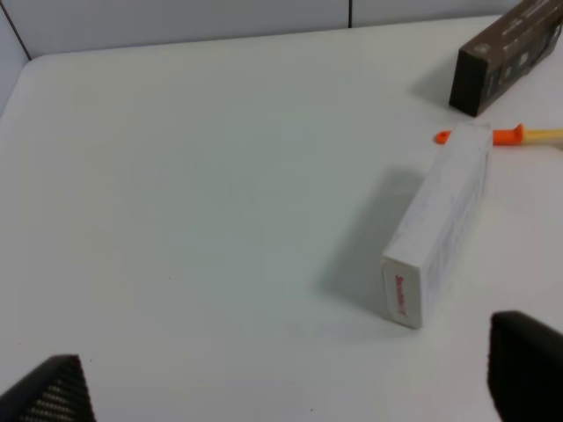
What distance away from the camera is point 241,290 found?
1.435ft

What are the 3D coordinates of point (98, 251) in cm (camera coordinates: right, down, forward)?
(-16.4, 3.9, 48.2)

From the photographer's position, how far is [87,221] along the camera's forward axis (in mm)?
507

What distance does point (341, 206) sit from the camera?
48.6 centimetres

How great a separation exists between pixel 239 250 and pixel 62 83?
358 mm

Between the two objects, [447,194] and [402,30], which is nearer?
[447,194]

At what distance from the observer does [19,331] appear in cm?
43.6

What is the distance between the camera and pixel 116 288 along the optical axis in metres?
0.452

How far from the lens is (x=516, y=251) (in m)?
0.434

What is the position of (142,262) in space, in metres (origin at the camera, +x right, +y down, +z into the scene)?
(-0.121, 0.048, 0.468)

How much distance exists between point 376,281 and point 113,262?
22.8 cm

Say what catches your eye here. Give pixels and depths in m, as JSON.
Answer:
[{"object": "white box", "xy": [440, 229], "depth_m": 0.359}]

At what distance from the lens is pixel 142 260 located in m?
0.469

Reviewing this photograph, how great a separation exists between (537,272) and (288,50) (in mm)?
392

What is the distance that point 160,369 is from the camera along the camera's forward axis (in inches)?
15.72

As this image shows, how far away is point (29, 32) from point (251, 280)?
0.475 m

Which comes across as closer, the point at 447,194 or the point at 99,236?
the point at 447,194

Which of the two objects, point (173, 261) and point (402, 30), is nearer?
point (173, 261)
